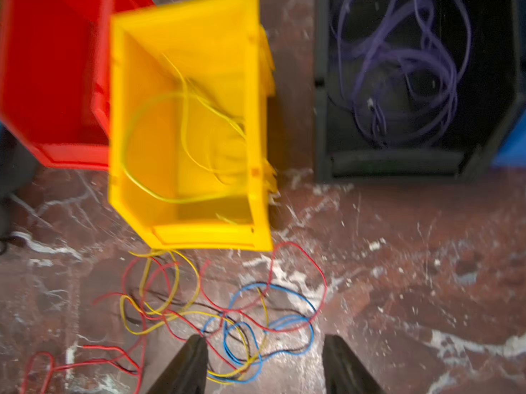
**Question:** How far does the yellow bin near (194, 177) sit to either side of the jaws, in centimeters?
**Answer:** That's 7.6 cm to the left.

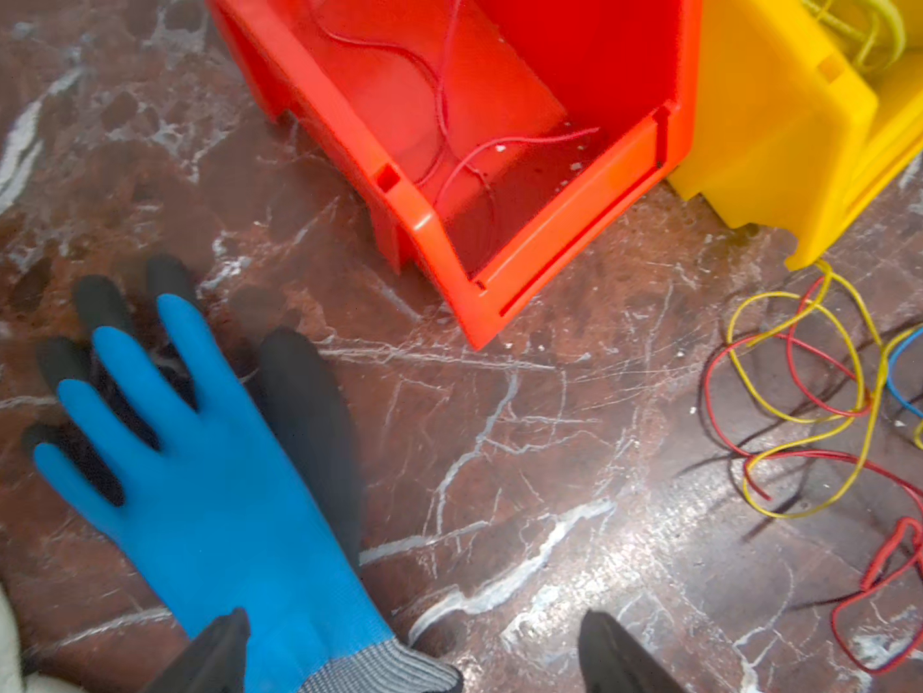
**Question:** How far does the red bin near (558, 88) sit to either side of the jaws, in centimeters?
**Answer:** That's 6.9 cm to the right.

